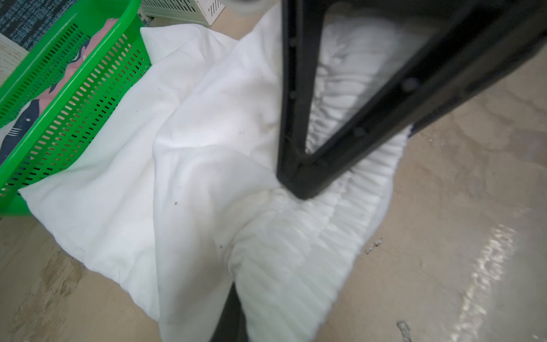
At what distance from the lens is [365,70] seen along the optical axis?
6.8cm

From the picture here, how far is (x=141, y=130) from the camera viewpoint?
211 millimetres

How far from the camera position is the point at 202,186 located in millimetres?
148

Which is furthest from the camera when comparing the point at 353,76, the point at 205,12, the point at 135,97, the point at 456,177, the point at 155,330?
the point at 205,12

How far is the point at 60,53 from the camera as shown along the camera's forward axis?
349 mm

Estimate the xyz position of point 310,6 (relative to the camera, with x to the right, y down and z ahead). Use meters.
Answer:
(0.013, -0.053, 0.068)

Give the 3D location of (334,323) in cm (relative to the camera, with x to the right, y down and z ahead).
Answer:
(4.3, 10.3, 15.2)

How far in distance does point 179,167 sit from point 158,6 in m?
0.422

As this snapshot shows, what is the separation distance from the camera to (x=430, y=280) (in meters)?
0.145

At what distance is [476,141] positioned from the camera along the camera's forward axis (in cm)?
16.4

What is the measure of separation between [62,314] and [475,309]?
0.402 meters

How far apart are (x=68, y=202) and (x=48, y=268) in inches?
6.45

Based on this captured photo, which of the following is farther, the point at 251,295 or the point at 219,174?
the point at 219,174

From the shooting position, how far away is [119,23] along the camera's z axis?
0.739ft

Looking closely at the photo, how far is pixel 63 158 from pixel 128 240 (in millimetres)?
181

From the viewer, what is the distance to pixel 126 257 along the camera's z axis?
0.592ft

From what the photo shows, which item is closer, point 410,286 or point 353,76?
point 353,76

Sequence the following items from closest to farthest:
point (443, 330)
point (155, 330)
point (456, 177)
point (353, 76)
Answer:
point (353, 76) → point (443, 330) → point (456, 177) → point (155, 330)

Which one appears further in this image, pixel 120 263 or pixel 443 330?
pixel 120 263

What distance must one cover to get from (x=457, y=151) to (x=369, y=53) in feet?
0.492

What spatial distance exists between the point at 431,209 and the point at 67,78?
0.436 m

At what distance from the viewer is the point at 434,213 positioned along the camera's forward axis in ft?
0.513

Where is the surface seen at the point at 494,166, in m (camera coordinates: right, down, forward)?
(0.160, -0.004, 0.155)
